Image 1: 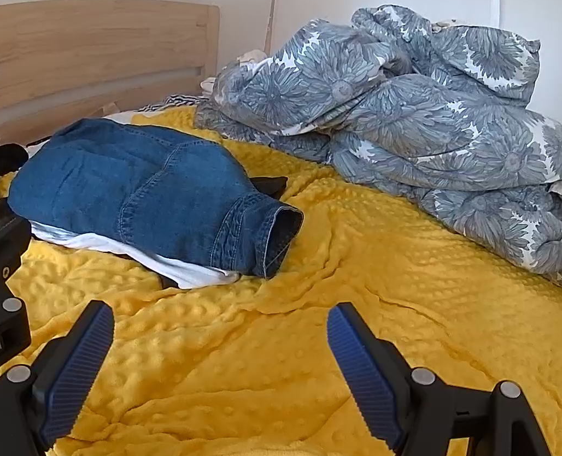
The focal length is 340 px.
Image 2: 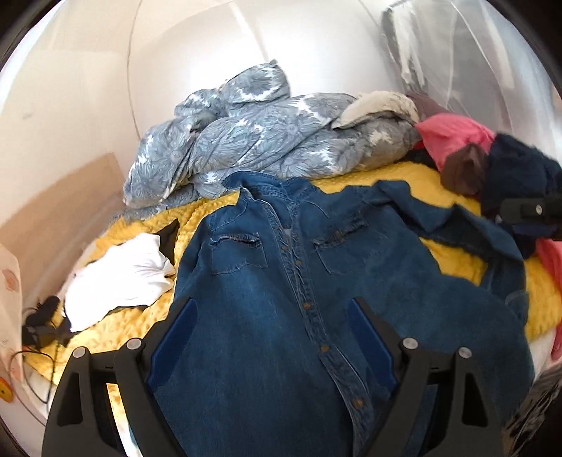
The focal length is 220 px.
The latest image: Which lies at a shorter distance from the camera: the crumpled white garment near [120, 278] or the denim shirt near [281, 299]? denim shirt
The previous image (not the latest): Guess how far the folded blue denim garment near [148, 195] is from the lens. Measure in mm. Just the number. 350
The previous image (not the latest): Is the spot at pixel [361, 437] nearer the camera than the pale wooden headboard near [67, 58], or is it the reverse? spot at pixel [361, 437]
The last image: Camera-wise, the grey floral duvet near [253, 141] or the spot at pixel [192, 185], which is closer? grey floral duvet near [253, 141]
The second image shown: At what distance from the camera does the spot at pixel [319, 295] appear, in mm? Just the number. 256
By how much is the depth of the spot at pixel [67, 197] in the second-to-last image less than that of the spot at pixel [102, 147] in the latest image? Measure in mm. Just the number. 672
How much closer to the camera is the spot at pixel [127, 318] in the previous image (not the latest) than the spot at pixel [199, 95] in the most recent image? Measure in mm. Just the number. 345
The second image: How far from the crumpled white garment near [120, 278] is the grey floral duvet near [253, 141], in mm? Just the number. 452
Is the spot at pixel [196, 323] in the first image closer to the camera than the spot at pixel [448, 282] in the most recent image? no
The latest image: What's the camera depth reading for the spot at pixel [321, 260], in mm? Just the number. 314
